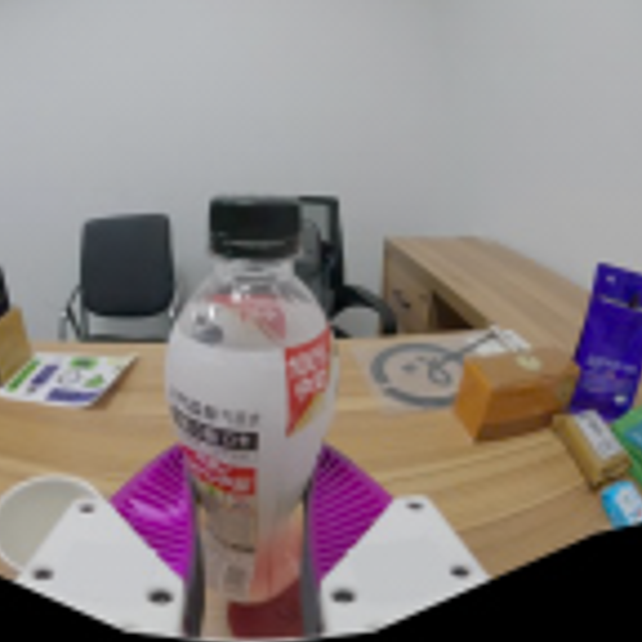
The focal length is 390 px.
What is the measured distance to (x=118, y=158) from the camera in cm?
139.4

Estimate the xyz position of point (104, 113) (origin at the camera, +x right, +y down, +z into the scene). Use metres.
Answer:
(-0.892, -0.888, 1.304)

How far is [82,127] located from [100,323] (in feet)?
2.968

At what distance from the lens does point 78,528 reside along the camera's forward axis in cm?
7.6

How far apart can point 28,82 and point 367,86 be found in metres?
1.568

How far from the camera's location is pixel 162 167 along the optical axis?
144.9cm

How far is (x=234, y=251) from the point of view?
0.096m

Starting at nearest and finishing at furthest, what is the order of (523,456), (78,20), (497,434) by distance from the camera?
(523,456) → (497,434) → (78,20)

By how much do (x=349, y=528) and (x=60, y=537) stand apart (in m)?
0.077

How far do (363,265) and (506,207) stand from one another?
2.301 feet

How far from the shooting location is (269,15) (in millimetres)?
1265

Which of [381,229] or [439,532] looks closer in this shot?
[439,532]

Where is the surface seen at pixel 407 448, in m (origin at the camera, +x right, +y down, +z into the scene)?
(0.098, 0.136, 0.400)

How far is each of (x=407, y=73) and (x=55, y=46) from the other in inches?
63.85

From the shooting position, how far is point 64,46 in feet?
3.686

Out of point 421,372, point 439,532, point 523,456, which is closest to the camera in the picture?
point 439,532

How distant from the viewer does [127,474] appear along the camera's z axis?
0.330m

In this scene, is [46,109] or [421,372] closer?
[421,372]

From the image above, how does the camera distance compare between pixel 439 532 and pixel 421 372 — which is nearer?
pixel 439 532

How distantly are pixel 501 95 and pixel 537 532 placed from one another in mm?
1428

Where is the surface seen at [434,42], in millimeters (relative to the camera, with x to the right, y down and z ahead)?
(598, -1252, 1406)

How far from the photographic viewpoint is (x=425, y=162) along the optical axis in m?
1.619

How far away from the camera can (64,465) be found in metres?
0.322
